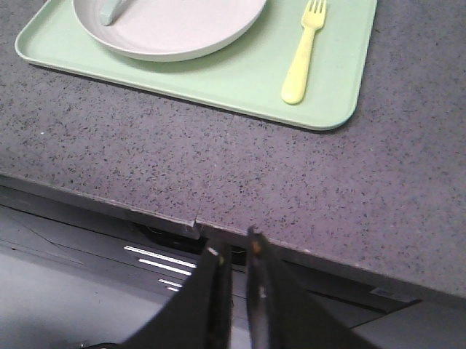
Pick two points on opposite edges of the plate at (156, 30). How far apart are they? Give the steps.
Physical span ≈ 16.9 cm
Opposite edges: (86, 30), (245, 30)
Apparent span = 245 - 86 = 159 px
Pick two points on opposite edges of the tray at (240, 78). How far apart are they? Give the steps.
Physical span ≈ 34.6 cm
Opposite edges: (38, 65), (363, 65)
Apparent span = 363 - 38 = 325 px
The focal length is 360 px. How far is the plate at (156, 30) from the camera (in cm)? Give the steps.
Distance from the camera = focal length × physical span / apparent span = 360 × 16.9 / 159 = 38.3 cm
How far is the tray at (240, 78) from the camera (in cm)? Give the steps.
Distance from the camera = focal length × physical span / apparent span = 360 × 34.6 / 325 = 38.3 cm
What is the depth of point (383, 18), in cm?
41.6
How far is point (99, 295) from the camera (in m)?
1.131
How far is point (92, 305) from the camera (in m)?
1.119
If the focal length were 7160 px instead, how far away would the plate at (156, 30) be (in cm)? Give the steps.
Distance from the camera = focal length × physical span / apparent span = 7160 × 16.9 / 159 = 761.0 cm
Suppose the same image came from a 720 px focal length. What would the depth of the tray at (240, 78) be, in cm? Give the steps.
Distance from the camera = focal length × physical span / apparent span = 720 × 34.6 / 325 = 76.7 cm
